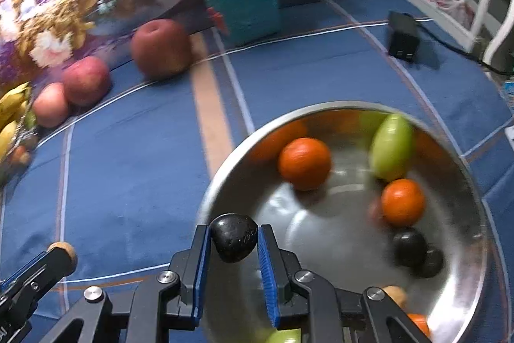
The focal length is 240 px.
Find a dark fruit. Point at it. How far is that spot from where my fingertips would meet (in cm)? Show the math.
Where the fingertips would meet: at (233, 236), depth ≈ 12.9 cm
Dark fruit: at (233, 232), depth ≈ 11.3 cm
Ahead = object depth - fingertip depth = 11.3 - 12.9 = -1.6 cm
Right of the fingertips ≈ 0.0 cm
Down from the fingertips ≈ -0.7 cm
Straight-line distance = √(ahead² + right² + down²) = √((-1.6)² + 0.0² + (-0.7)²) = 1.7 cm
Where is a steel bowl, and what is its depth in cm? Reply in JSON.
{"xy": [337, 236], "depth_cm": 16.5}
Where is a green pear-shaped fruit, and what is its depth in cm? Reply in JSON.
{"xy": [391, 146], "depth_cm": 14.4}
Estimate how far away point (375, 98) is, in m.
0.204
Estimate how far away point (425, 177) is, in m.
0.154
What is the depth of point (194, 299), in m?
0.069
